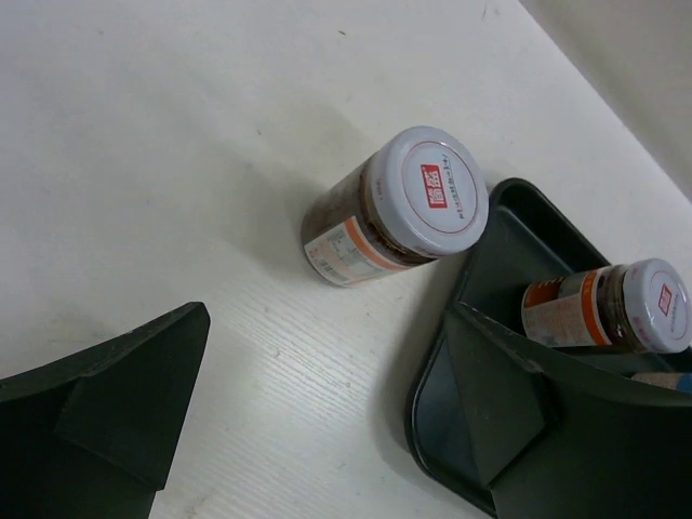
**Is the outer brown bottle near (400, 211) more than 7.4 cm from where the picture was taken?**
Yes

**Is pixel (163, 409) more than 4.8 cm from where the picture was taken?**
Yes

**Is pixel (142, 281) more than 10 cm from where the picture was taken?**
Yes

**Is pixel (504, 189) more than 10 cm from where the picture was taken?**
Yes

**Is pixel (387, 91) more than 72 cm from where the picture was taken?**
No

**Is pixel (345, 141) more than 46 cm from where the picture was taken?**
No

